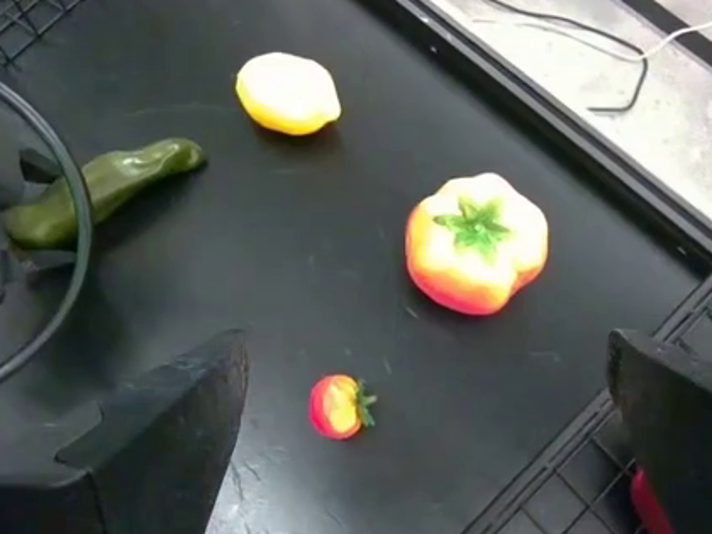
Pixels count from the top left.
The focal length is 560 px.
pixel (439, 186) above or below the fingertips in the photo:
above
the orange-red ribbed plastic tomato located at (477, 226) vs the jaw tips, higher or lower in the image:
higher
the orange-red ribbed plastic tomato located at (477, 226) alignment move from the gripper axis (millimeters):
right: 36; down: 29
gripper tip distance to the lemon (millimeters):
286
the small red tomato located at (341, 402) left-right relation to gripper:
left
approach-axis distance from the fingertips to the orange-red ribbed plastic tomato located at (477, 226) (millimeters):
193
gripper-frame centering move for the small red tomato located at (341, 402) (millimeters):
left: 37; down: 116
